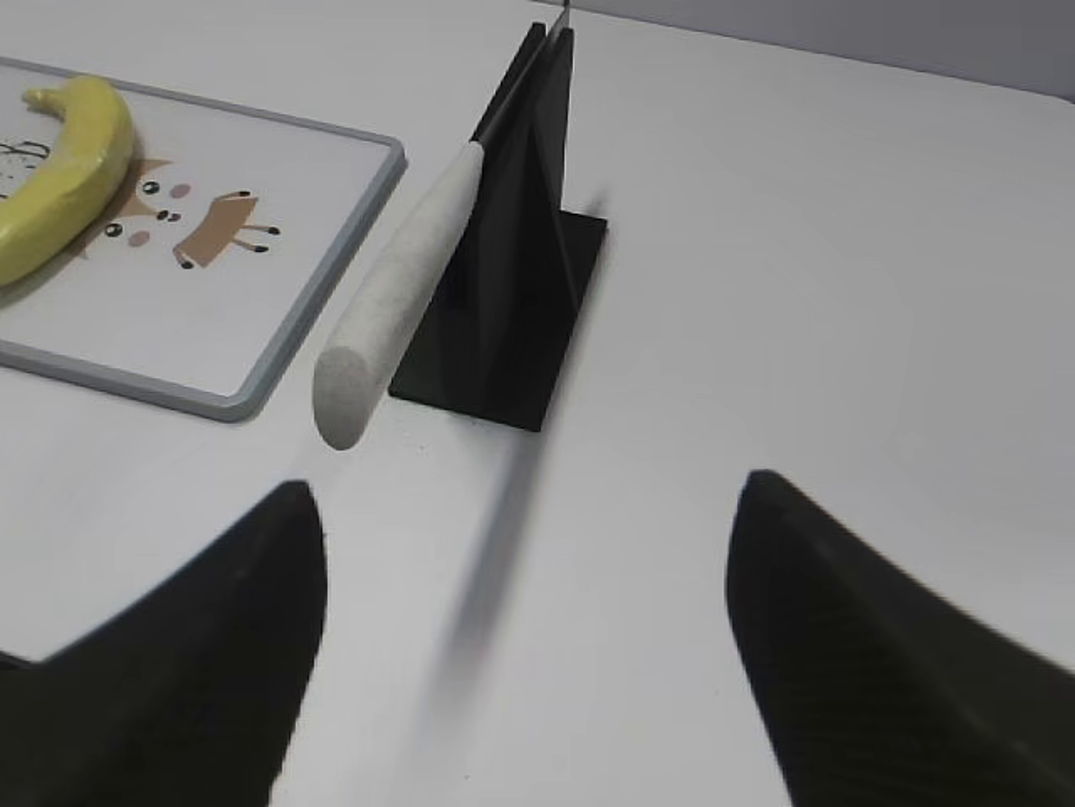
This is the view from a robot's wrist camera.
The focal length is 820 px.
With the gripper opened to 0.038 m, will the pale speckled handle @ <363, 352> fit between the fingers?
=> yes
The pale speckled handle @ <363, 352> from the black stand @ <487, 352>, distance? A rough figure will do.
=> ~0.15 m
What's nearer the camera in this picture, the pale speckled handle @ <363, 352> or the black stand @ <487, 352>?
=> the pale speckled handle
